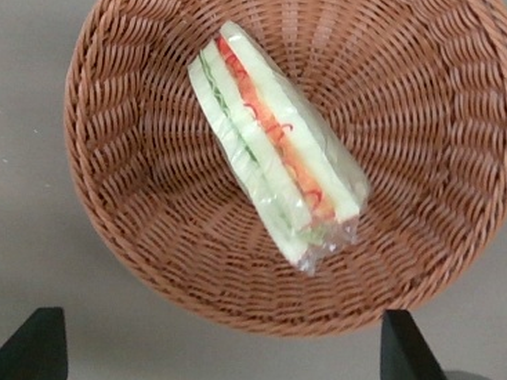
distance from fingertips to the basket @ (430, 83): 25.5 cm.
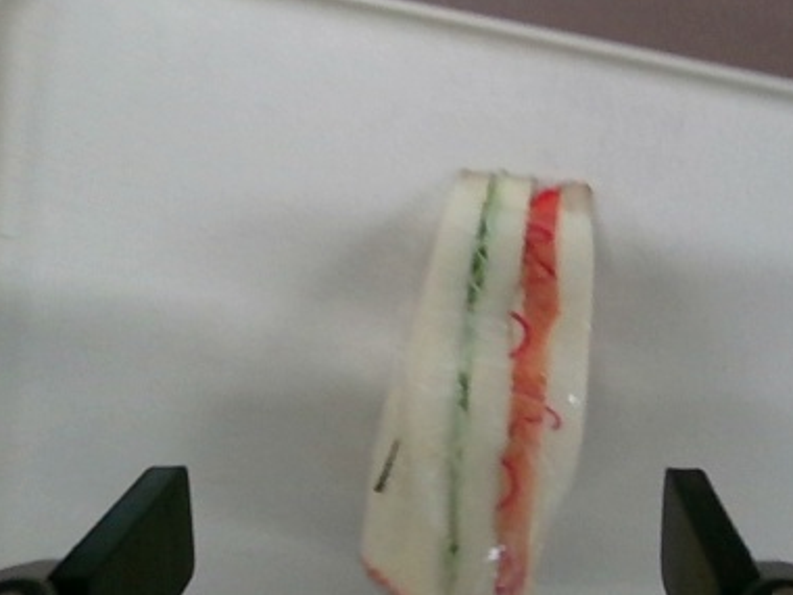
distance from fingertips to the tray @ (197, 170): 15.7 cm.
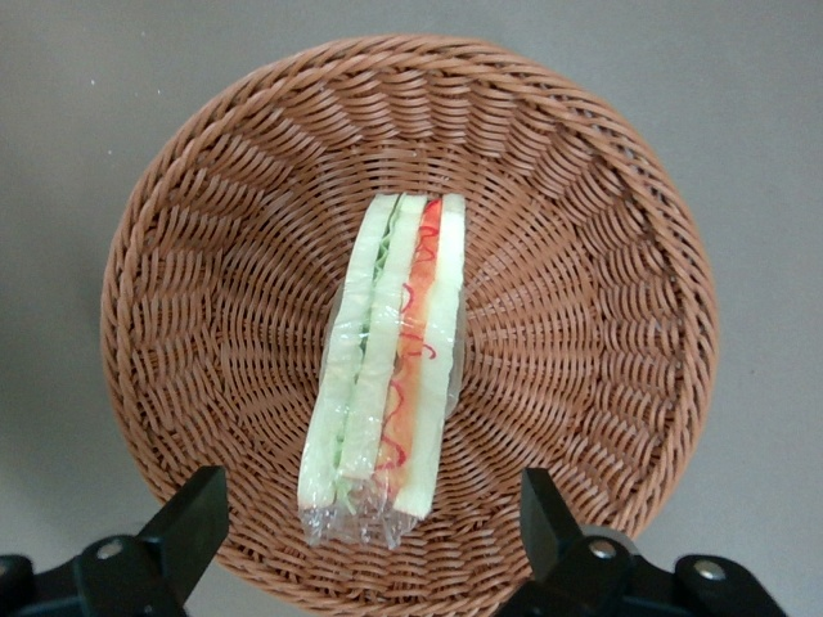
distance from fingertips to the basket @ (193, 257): 16.4 cm.
